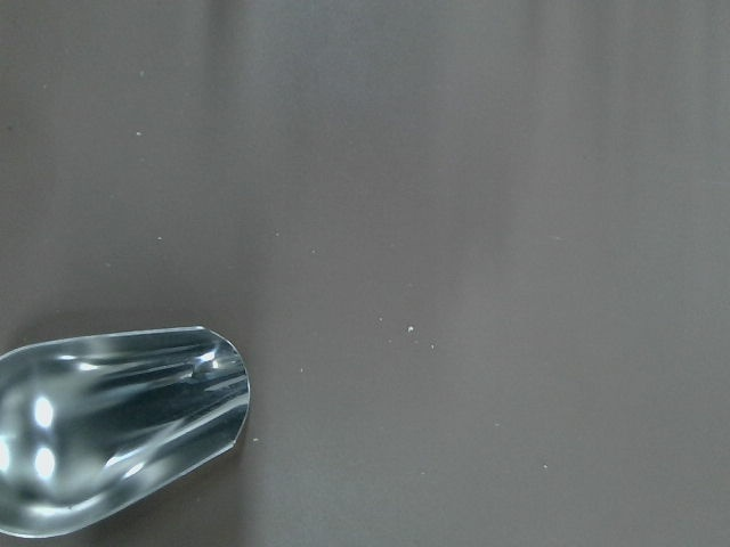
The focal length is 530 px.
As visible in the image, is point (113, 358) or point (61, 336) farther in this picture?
point (61, 336)

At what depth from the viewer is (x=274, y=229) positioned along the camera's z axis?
1.071ft

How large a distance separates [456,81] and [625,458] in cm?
26.7

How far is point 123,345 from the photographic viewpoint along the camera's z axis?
29.2cm

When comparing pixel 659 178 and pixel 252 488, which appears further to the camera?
pixel 659 178

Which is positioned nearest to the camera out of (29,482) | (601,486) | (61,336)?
(29,482)

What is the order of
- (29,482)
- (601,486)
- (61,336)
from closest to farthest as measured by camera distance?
(29,482)
(61,336)
(601,486)

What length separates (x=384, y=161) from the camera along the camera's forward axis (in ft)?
1.096

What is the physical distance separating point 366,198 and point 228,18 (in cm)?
14.1

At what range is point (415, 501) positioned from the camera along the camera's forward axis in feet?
1.075

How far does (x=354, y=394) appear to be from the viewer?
0.327 meters

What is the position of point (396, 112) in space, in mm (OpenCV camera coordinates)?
(19, -102, 336)

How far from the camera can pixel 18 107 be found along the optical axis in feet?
1.036

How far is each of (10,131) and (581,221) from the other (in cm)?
35.8

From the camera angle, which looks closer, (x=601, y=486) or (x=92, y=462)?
(x=92, y=462)

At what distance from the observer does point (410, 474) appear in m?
0.328

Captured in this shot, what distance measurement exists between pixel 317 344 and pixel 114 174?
0.527 feet

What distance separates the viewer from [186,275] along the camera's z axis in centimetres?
32.1

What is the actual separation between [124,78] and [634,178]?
0.331m

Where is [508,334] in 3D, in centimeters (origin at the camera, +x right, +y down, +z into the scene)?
(9.0, 4.0, 33.7)

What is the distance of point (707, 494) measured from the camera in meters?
0.344

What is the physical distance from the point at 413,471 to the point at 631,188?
23.1 centimetres

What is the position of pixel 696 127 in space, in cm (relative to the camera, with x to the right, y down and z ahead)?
(22.1, -9.7, 35.3)
